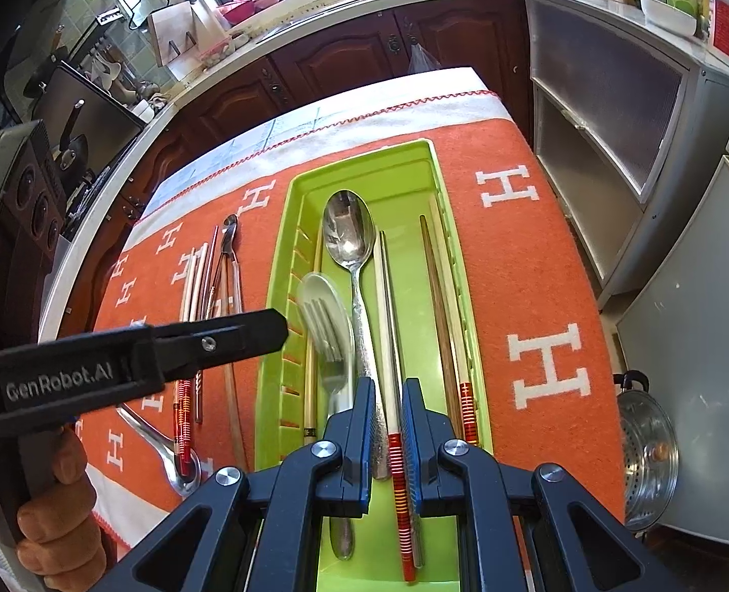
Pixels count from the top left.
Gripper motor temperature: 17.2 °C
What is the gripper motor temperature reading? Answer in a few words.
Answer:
17.2 °C
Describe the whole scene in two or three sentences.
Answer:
A long green tray holding chopsticks and other utensils sits on a table covered by an orange and white cloth with H-shaped patterns. More chopsticks and utensils lie on the cloth to the left of the tray, and dark gripper jaws reach in from the bottom. Around the table is a kitchen with brown wooden cabinets and a counter.
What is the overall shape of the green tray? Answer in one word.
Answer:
Rectangular
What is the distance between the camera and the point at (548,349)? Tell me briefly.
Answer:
Approximately 16.7 cm.
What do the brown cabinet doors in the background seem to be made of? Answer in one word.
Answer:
Wood
